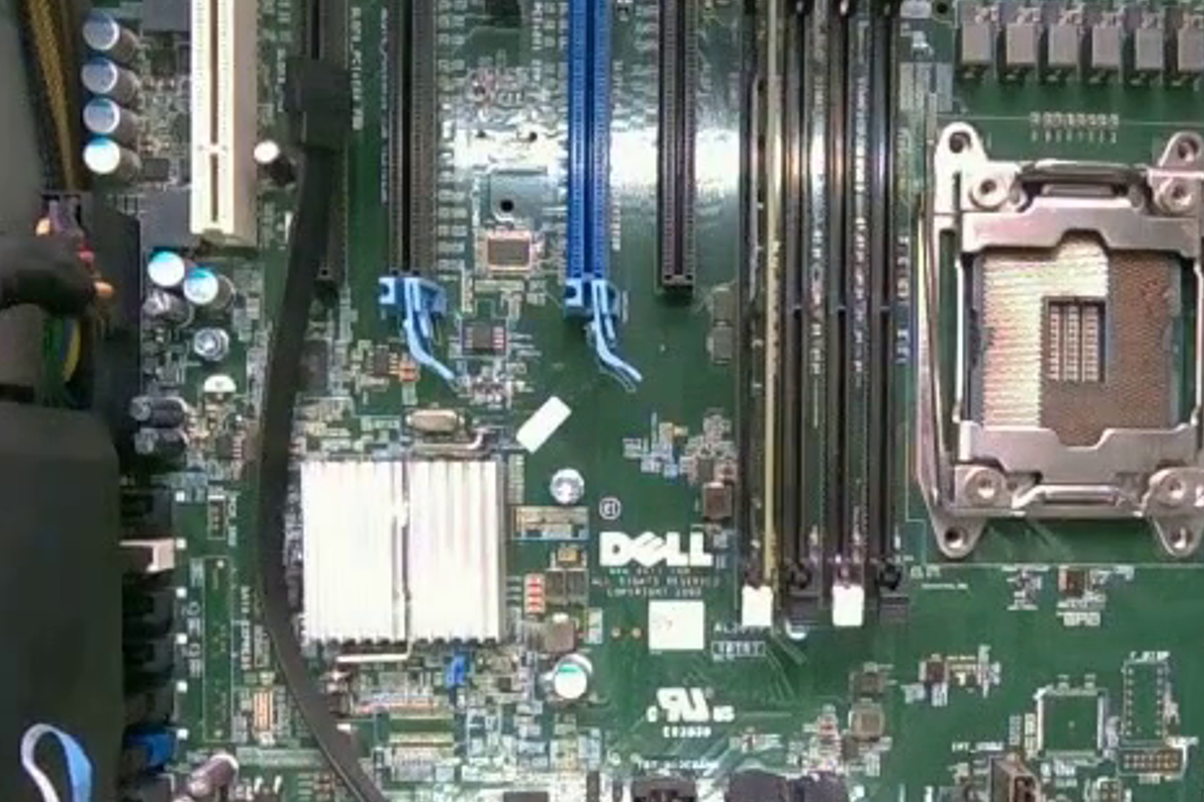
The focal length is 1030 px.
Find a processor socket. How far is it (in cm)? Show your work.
Pixel: (1072, 276)
Opposite edges: (1074, 162), (1074, 517)
Size in pixels = 517 − 162 = 355 px
Physical size ≈ 8.4 cm
Distance from the camera = focal length × physical size / size in pixels = 1030 × 8.4 / 355 = 24.4 cm
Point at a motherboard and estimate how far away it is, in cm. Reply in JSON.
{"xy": [818, 382], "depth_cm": 24.2}
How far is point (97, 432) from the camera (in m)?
0.21
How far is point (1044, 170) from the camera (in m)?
0.24
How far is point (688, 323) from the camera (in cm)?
24.2
